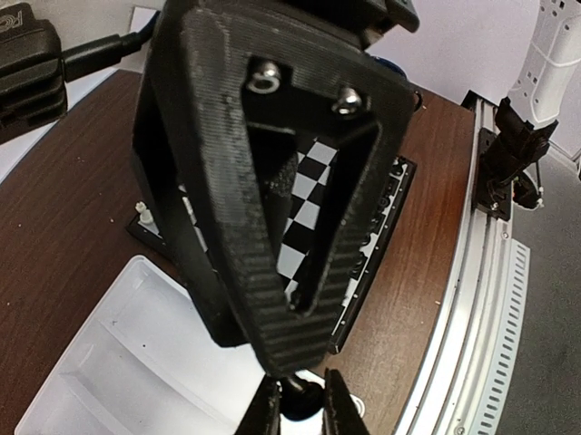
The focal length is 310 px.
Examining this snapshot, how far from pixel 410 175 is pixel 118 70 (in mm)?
604

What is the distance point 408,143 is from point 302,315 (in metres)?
0.447

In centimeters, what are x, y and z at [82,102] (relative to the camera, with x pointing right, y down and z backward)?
(-41.9, -23.9, -45.8)

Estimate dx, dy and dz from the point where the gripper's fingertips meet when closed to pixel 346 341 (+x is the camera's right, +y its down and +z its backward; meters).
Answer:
(0.049, 0.067, -0.209)

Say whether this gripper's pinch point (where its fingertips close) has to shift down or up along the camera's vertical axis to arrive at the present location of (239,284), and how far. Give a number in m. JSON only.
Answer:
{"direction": "up", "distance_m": 0.042}

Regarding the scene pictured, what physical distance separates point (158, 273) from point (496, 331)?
39.4cm

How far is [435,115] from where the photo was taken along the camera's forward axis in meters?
0.493

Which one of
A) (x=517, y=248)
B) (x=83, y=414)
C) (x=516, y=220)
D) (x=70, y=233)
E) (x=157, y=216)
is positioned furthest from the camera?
(x=516, y=220)

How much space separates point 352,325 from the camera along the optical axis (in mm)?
297

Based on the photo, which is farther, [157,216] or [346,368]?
[346,368]

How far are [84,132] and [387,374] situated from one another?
573mm

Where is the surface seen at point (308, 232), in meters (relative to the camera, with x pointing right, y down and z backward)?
(0.011, 0.007, -0.342)

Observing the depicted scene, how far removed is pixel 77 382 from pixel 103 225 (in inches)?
7.84

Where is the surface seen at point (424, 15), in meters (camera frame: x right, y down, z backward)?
(0.237, -0.396, -0.448)

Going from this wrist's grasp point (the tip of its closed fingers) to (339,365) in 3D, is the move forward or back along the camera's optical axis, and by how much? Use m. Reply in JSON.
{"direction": "forward", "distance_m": 0.196}

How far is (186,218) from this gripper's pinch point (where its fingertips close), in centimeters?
6.7

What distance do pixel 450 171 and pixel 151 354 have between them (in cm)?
47.3

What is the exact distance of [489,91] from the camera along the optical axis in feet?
1.715

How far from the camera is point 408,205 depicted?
39.1cm

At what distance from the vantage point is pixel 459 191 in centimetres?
41.2

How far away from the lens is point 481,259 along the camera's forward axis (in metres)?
0.362

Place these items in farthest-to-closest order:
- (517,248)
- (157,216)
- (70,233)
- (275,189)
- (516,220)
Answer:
(516,220), (517,248), (70,233), (275,189), (157,216)

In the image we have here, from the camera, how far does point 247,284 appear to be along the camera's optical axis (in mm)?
57

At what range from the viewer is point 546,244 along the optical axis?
0.376 meters

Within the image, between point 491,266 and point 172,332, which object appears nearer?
point 172,332

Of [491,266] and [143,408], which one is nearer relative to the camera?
[143,408]

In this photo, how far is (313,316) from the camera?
66mm
